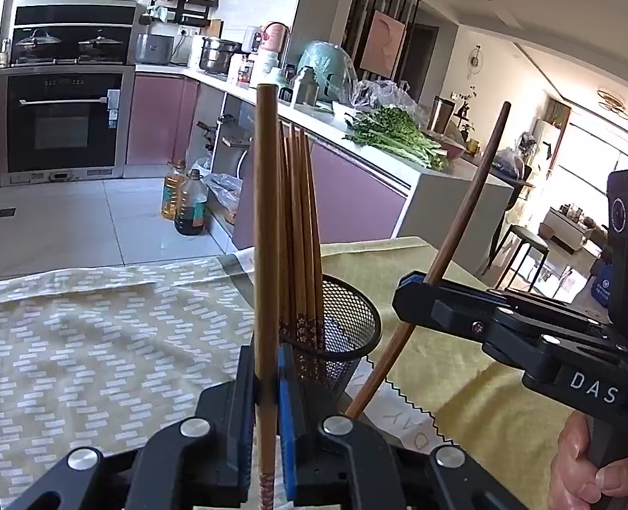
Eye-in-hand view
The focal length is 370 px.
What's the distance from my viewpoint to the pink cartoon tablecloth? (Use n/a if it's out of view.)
n/a

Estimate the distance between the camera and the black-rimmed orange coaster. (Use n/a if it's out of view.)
n/a

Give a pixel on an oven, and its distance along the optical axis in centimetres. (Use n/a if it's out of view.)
(64,123), 176.9 centimetres

